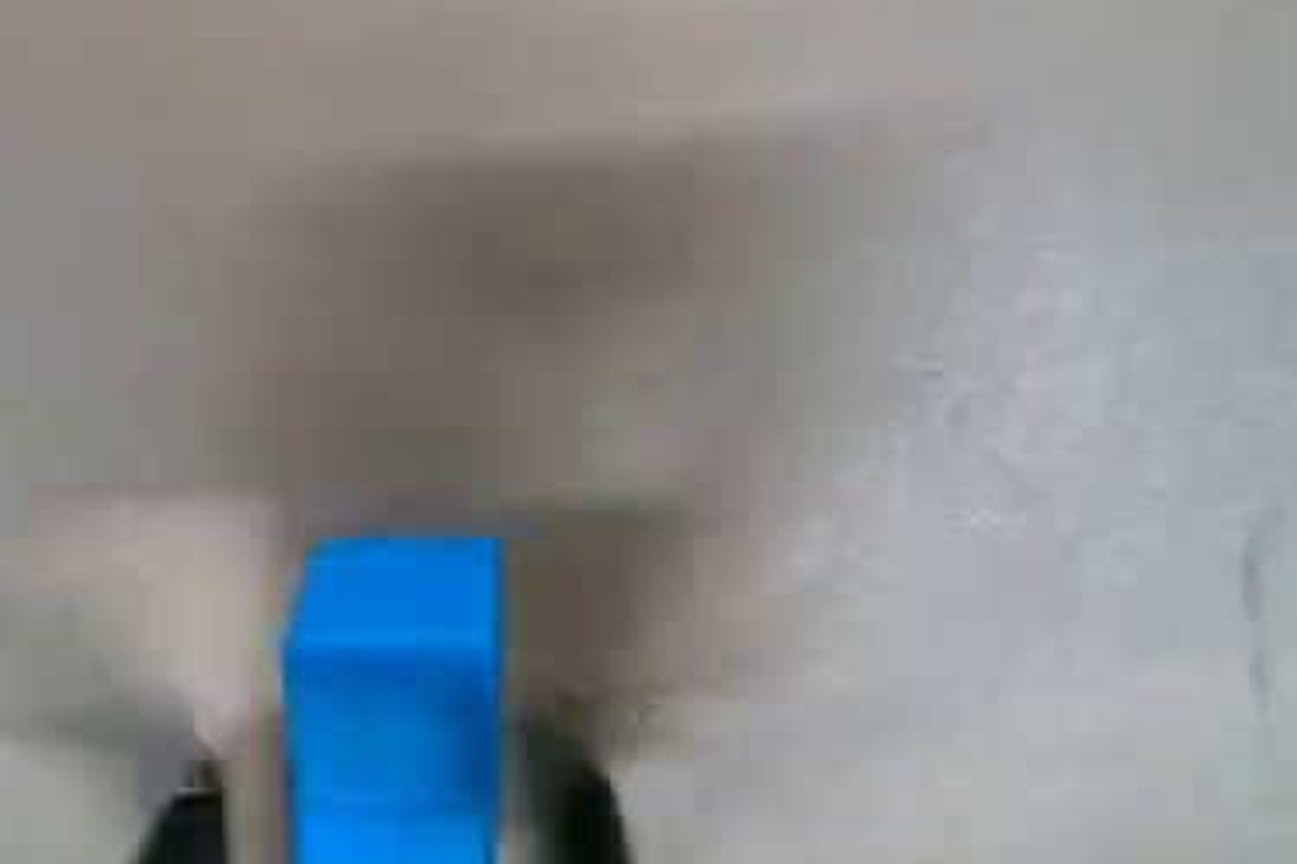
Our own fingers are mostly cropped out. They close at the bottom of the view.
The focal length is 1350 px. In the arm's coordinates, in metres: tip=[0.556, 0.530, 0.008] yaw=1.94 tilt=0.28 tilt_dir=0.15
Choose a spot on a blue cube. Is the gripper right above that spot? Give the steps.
Blue cube: at (390, 699)
Going straight down, the gripper lands at: (402, 847)
Error right in the picture ≈ 0.002 m
Error up in the picture ≈ 0.037 m
Picture right, in the arm's axes = (cos(yaw), sin(yaw)) = (cos(1.94), sin(1.94)) = (-0.361, 0.933)
Picture up, in the arm's axes = (-sin(yaw), cos(yaw)) = (-0.933, -0.361)
Move = error right × picture right + error up × picture up = 0.002 × (-0.361, 0.933) + 0.037 × (-0.933, -0.361) = (-0.035, -0.011) m
Target = tip + move = (0.556, 0.530) + (-0.035, -0.011) = (0.521, 0.519) m
Length of the move = √((-0.035)² + (-0.011)²) = 0.037 m
Lined up (within 0.02 m)? 0.037 ≥ 0.02, so no
